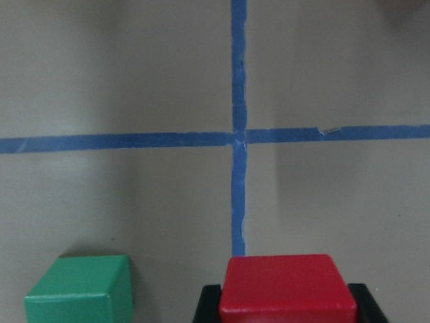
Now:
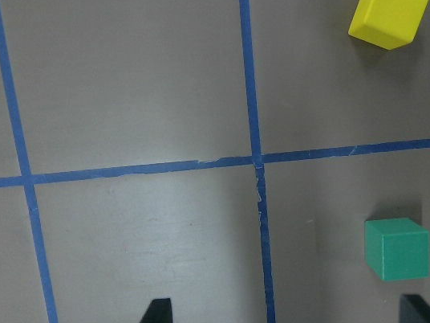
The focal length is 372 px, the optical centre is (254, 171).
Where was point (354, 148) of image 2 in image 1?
[24, 141]
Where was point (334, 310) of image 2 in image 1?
out of view
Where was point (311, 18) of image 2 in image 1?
out of view
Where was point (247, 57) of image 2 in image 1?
out of view
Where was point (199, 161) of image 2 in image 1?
out of view
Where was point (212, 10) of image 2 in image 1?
out of view
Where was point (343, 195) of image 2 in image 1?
[14, 217]
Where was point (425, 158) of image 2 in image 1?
[153, 164]
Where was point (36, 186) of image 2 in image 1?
out of view
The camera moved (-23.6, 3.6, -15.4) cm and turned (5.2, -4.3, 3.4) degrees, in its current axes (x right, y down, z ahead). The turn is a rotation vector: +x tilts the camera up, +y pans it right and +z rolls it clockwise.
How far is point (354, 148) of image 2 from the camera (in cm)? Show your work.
In image 1: (24, 141)
Lens distortion: small
Corrected for the turn = (24, 141) rotated by (-5.2, 4.3, -3.4) degrees = (61, 188)
Shift in x = 61 - 354 = -293 px
Pixels from centre = 61 - 254 = -193 px
Depth = (focal length * move right - pixels from centre * move ahead) / shift = (372 * (-23.6) - (-193) * (-15.4)) / (-293) = (-8779.2 - 2972.2) / (-293) = -11751.4 / (-293) = 40.1 cm
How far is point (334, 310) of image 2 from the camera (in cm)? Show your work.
In image 1: out of view, so can't triangulate
Depth by eye ~ 42.9 cm
